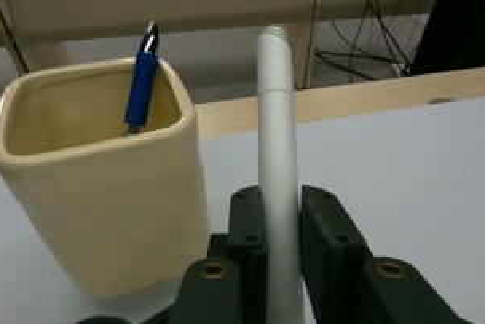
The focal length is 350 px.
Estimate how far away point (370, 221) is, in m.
0.26
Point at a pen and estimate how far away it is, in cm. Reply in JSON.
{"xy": [147, 59], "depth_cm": 17.9}
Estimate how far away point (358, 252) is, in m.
0.07
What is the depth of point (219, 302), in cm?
6.1
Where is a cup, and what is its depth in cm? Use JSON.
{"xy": [107, 187], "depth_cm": 14.7}
